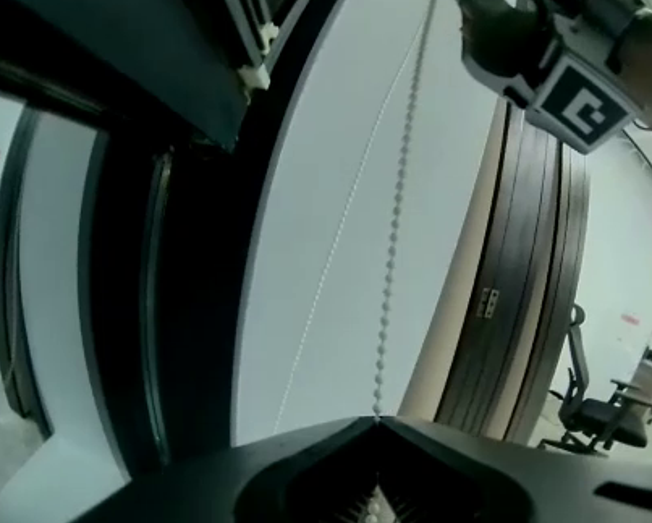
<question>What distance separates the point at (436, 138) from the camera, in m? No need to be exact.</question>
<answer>Somewhere near 0.28 m.</answer>
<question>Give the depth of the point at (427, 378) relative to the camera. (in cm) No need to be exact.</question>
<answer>Around 39 cm.</answer>
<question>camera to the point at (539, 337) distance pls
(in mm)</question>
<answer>That's 492 mm.</answer>
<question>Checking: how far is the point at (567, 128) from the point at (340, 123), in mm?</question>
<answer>Around 224 mm.</answer>
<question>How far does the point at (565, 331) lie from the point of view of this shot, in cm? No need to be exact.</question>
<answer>Estimated at 49 cm.</answer>
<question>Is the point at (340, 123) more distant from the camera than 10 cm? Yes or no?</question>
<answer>yes</answer>
